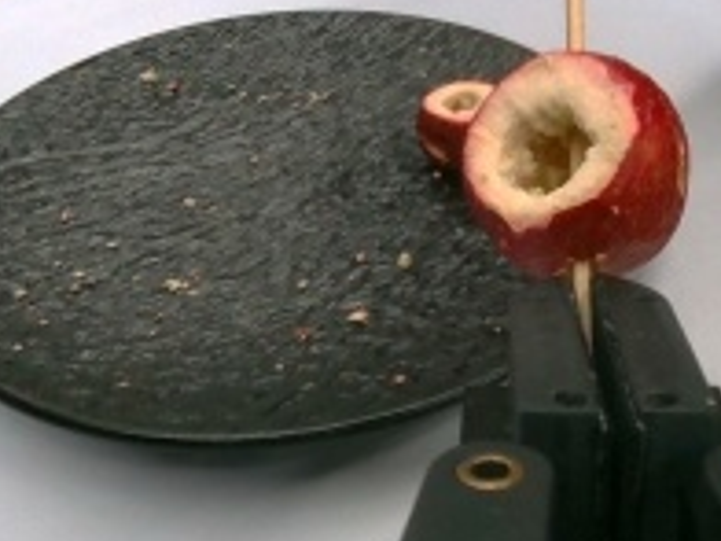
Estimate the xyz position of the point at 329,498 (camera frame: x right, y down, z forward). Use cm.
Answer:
(-0.7, 5.3, 18.8)

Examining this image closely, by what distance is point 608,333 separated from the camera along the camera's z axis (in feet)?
0.29

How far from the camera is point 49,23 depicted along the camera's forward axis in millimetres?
382

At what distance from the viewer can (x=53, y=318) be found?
21.6 centimetres

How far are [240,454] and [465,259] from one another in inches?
3.19

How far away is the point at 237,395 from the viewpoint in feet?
0.62

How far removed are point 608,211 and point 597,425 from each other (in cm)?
2.9

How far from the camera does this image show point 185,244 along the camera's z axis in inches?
9.61

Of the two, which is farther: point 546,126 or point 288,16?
point 288,16

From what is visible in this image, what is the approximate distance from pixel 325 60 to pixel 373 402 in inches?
6.72

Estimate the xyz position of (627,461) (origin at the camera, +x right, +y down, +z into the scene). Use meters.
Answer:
(0.026, 0.019, 0.075)

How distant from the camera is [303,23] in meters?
0.32

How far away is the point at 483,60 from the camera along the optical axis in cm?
29.8

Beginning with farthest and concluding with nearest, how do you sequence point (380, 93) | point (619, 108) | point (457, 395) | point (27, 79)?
point (27, 79) > point (380, 93) > point (457, 395) > point (619, 108)

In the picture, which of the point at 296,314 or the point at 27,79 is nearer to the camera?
the point at 296,314

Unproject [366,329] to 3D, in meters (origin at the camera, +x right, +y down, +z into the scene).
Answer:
(0.002, 0.015, 0.210)

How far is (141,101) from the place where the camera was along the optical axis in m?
0.30

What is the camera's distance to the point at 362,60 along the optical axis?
0.31 metres

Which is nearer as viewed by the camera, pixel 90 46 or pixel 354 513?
pixel 354 513

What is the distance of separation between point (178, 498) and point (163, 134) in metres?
0.14

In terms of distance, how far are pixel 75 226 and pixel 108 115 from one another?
0.06 m

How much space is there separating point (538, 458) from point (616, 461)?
1.2 cm

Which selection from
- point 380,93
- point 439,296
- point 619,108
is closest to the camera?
point 619,108
